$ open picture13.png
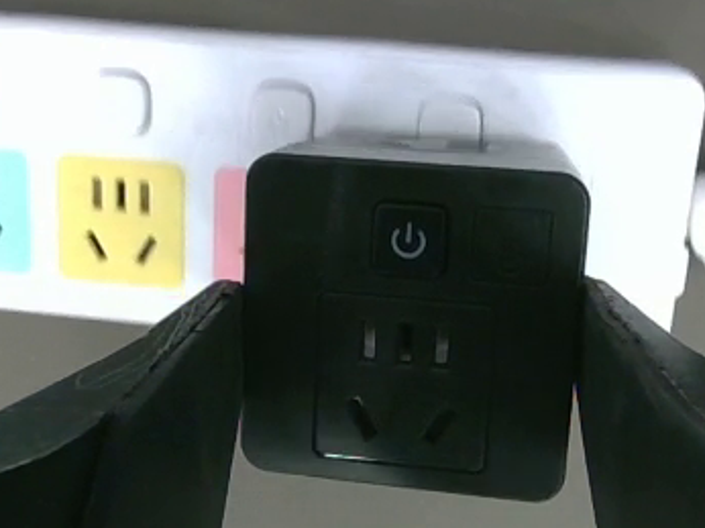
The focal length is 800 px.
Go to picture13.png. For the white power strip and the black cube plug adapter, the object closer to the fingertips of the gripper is the black cube plug adapter.
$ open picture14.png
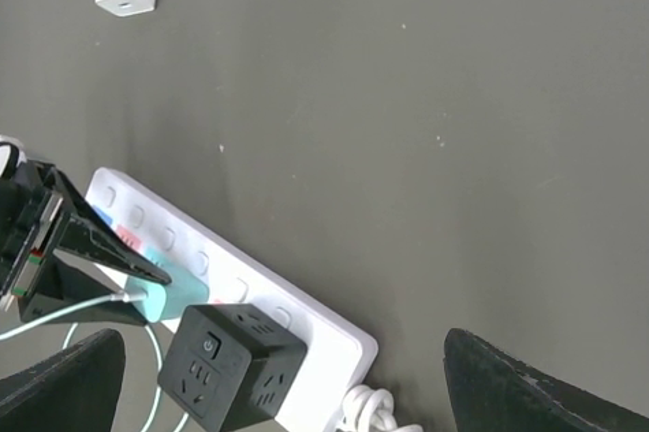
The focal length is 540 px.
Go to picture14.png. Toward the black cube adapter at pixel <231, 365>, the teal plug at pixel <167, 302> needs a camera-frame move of 5.0 cm right, 3.2 cm down and 5.7 cm back.
